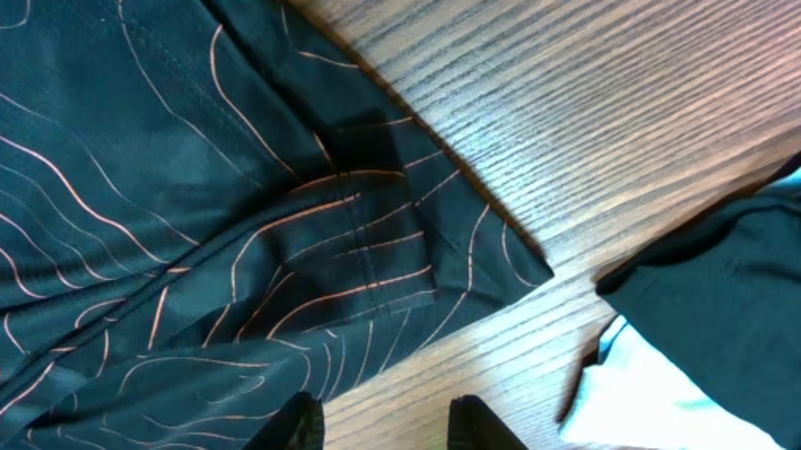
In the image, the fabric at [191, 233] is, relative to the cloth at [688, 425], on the left.
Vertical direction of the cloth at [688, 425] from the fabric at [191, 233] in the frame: down
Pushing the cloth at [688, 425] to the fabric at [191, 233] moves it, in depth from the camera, closer
